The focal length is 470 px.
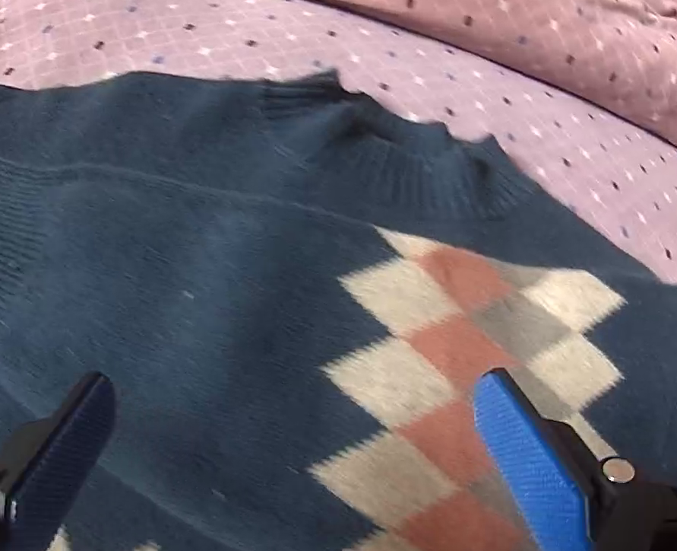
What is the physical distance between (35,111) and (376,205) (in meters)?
0.213

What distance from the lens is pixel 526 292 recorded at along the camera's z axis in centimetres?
23.0

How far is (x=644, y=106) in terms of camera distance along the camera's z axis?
0.393m

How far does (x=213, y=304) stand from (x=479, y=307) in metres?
0.124

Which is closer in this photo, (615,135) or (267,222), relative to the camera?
(267,222)

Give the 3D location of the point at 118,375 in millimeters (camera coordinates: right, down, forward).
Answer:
(-88, 42, 172)

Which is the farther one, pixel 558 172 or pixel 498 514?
pixel 558 172

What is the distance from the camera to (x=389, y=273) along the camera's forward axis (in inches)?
8.58

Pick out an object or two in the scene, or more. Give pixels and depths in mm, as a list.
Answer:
- navy argyle sweater [215,287]: 201 mm

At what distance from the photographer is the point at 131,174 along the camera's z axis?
0.720ft

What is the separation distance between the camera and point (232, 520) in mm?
155

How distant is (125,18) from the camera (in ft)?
0.984

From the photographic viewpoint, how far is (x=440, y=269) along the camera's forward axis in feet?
0.735

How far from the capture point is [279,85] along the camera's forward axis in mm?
268

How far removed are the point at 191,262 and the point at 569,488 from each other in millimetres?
177

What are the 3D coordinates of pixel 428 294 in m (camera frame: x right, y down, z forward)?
(0.042, 0.009, 0.216)

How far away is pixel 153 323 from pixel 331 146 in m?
0.136

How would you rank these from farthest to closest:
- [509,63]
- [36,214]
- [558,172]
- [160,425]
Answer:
[509,63] > [558,172] > [36,214] > [160,425]
